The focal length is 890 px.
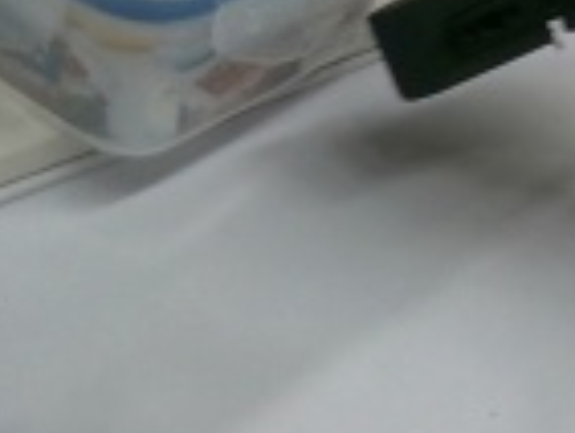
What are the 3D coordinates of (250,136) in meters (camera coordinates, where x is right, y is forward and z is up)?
(-0.011, 0.268, 0.024)

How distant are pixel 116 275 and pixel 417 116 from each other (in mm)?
128

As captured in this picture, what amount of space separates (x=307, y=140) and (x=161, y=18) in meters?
0.09

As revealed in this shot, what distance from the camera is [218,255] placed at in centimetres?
22.7

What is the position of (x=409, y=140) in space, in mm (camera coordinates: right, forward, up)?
(40, 286, 24)

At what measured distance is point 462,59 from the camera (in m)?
0.21

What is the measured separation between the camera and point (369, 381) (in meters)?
0.21

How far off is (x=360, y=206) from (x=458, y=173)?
1.61 inches

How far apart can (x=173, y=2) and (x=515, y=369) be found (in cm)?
12.0

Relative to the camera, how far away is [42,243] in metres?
0.22

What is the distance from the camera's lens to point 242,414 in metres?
0.19

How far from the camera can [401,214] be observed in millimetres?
256

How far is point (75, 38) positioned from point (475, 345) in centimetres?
12.1

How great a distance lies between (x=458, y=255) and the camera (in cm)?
24.8

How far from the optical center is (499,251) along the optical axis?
25.3cm

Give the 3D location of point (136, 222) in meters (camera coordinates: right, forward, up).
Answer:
(-0.039, 0.230, -0.002)

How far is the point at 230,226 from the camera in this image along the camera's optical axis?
23.6 cm
